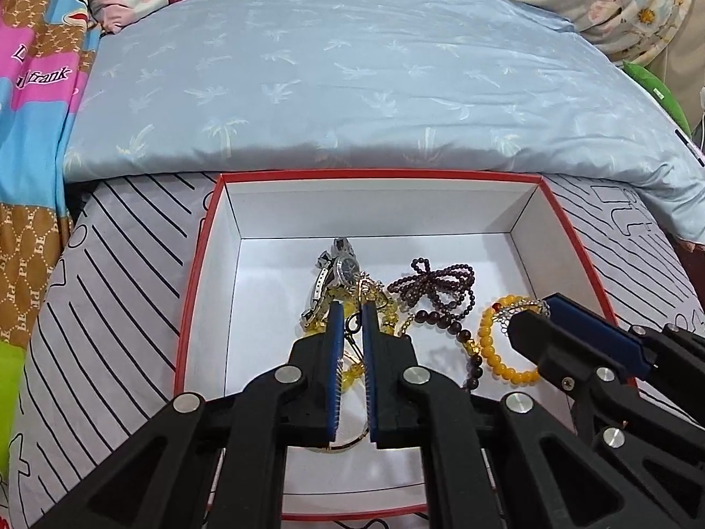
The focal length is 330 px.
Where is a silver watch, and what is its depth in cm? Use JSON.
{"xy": [338, 266], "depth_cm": 21.5}
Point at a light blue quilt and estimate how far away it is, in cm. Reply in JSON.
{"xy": [326, 69], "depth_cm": 35.2}
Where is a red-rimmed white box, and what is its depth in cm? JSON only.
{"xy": [269, 225], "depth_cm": 22.9}
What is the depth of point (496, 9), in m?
0.71
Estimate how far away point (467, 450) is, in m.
0.05
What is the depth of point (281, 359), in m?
0.18
